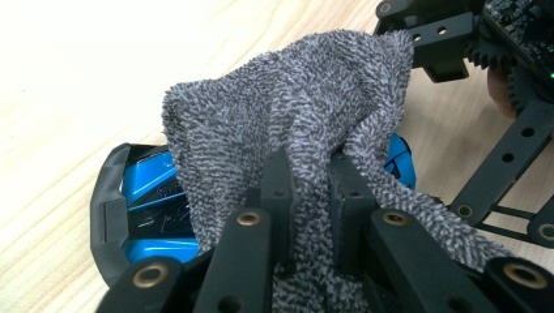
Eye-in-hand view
Query: From where this photo was taken, how far away is the grey terry cloth at <294, 111> (cm)? Digits only.
Result: 9.2
Query: Distance of the surface at <167, 55> from the lens (cm)? Digits only.
Result: 20.7
Query: Estimate depth: the surface at <490, 26>. In cm, please. Digits only.
Result: 10.8
Query: In this image, which is closer: the surface at <153, 158> or the surface at <224, 35>?
Result: surface at <153, 158>
Query: Estimate the distance from the camera to the surface at <434, 18>. In cm, please. Digits only.
Result: 13.1
Query: how far away is the surface at <89, 287> from the camera in this shot
In cm, please. Digits only.
Result: 13.3
